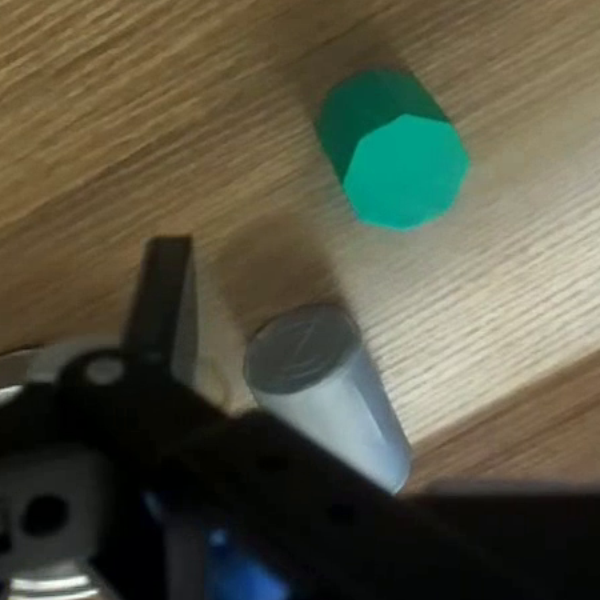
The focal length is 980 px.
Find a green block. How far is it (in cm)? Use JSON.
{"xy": [387, 134], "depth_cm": 28.3}
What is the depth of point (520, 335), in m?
0.380
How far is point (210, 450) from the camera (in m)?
0.093
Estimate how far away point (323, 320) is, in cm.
34.3
